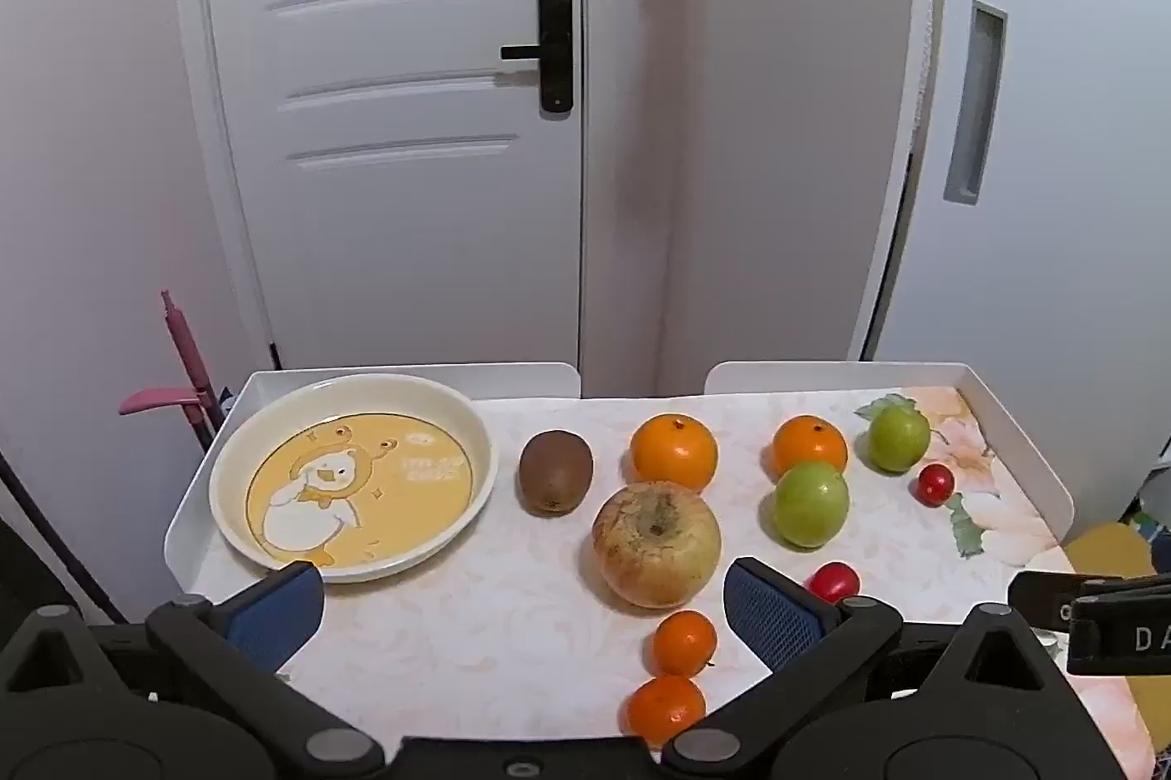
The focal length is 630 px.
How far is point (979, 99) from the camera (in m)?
0.403
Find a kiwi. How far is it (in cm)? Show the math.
Location: (555, 473)
Edges: (517, 473), (593, 473)
Size in the image = 593 − 517 = 76 px
Actual size ≈ 5.1 cm
Distance from the camera = focal length × actual size ÷ size in the image = 630 × 5.1 ÷ 76 = 42.3 cm
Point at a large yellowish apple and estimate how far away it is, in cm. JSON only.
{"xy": [656, 544], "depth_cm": 32.9}
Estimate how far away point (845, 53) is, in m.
0.485
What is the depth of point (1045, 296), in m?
0.531
